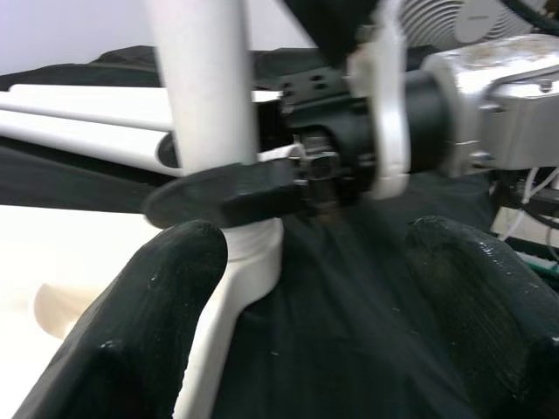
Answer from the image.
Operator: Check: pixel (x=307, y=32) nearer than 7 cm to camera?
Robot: No
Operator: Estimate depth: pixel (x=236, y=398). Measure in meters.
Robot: 0.138 m
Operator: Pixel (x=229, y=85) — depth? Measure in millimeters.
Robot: 147 mm
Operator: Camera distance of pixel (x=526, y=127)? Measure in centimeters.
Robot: 14.0 cm
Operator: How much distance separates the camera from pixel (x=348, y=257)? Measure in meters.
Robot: 0.192 m
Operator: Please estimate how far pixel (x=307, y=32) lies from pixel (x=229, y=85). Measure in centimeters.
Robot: 3.8 cm
